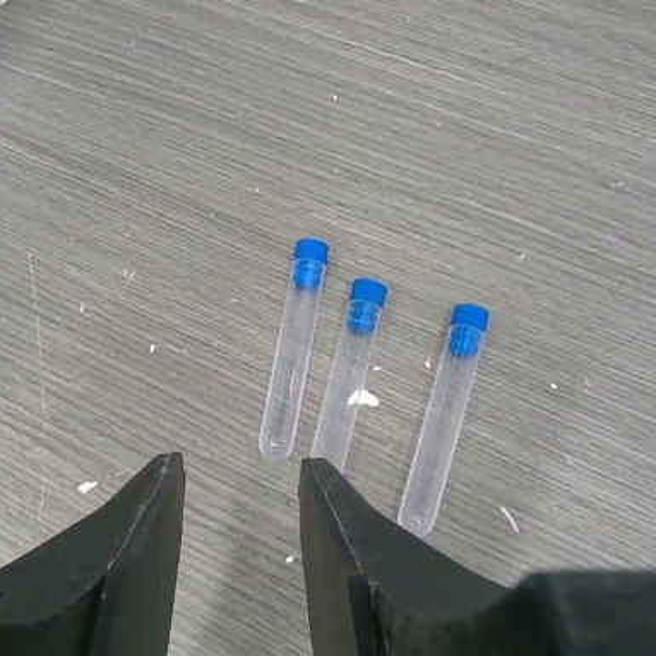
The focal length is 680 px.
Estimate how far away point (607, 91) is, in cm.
26.8
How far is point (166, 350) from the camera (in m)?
0.260
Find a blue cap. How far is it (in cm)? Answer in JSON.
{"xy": [470, 319], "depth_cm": 23.9}
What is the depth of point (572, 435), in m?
0.234
